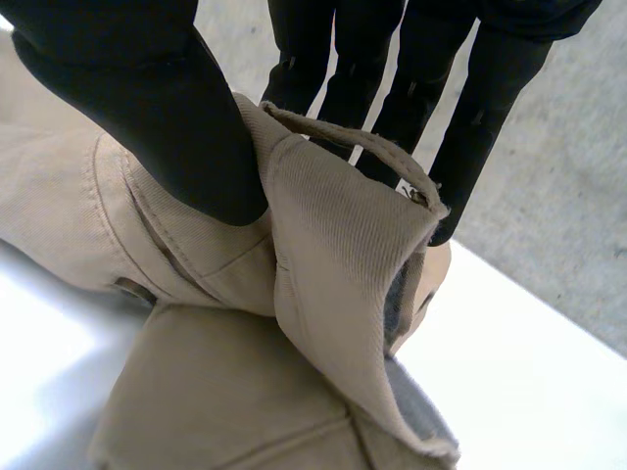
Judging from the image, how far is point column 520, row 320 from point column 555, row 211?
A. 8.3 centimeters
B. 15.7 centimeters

B

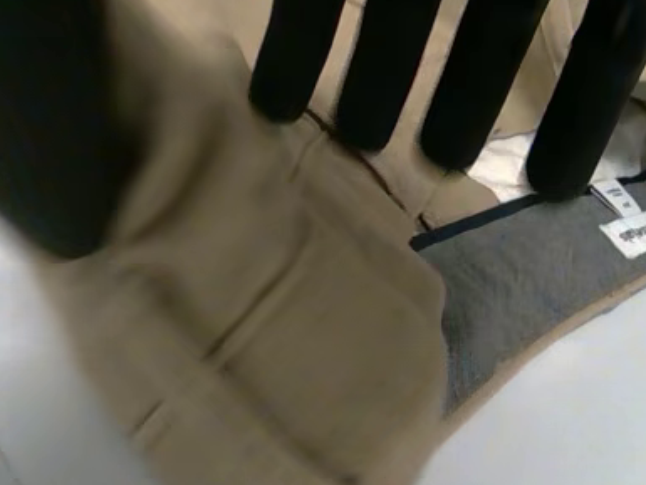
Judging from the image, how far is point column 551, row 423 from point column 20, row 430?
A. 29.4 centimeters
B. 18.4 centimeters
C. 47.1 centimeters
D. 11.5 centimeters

B

